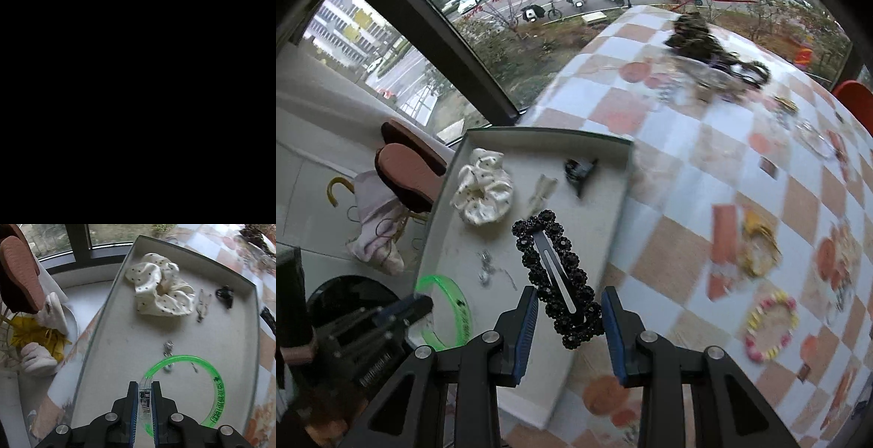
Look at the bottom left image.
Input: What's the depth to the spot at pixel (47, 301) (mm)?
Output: 542 mm
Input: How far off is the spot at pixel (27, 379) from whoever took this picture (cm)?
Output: 66.1 cm
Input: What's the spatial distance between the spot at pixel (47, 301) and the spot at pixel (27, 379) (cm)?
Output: 43.6 cm
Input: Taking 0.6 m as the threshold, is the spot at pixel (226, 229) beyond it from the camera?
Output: nope
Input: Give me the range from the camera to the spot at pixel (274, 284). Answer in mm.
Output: 276 mm
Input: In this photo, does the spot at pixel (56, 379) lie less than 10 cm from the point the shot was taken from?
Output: nope
